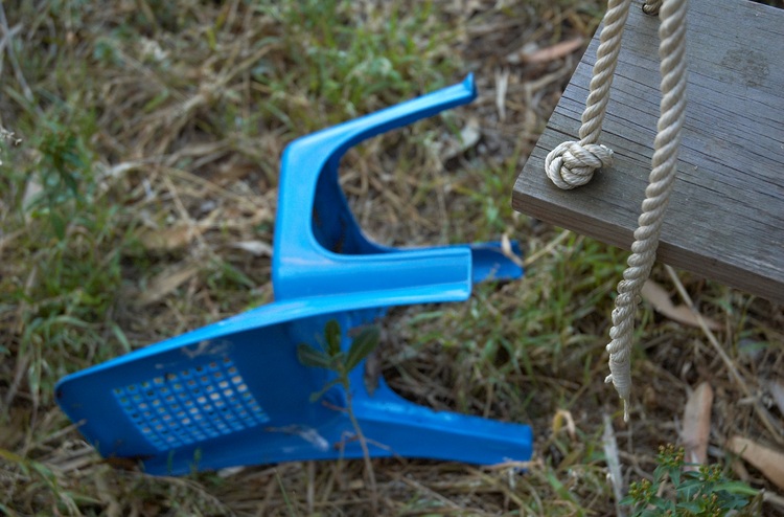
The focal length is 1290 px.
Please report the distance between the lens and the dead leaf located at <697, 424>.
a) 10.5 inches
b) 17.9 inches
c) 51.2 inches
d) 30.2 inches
c
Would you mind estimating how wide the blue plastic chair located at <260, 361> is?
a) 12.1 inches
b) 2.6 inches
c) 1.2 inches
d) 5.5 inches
a
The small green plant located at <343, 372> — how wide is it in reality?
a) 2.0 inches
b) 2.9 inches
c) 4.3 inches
b
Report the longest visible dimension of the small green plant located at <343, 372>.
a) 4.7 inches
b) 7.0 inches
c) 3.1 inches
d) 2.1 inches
b
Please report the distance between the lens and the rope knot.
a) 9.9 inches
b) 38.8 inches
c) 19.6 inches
b
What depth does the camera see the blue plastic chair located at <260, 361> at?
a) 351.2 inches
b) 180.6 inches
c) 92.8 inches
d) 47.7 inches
d
